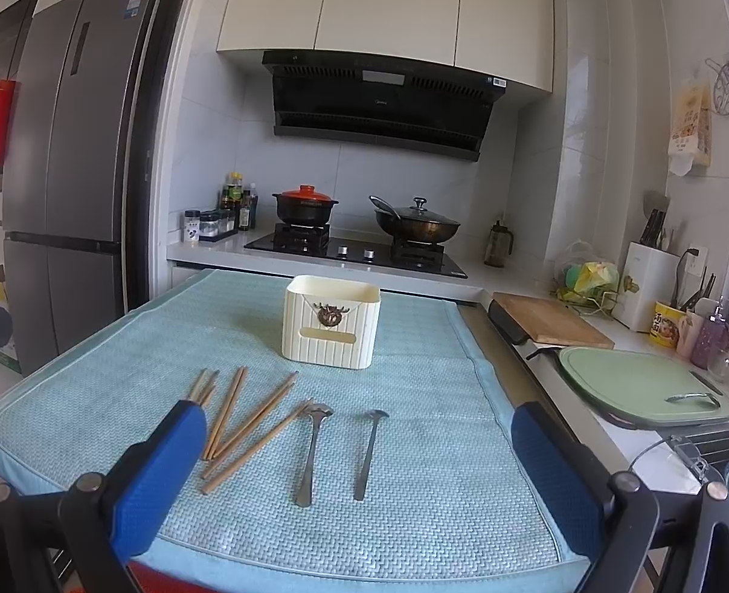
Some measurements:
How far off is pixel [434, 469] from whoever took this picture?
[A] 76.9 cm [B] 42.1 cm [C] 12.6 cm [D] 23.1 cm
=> B
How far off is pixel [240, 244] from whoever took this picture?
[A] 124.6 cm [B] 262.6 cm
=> A
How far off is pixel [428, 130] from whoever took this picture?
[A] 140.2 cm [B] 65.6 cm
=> A
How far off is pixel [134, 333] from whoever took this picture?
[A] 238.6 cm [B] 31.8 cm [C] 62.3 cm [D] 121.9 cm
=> C
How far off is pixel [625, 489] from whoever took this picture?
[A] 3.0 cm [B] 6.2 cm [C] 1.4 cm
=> B
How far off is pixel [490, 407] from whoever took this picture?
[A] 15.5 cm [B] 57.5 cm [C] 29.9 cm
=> B
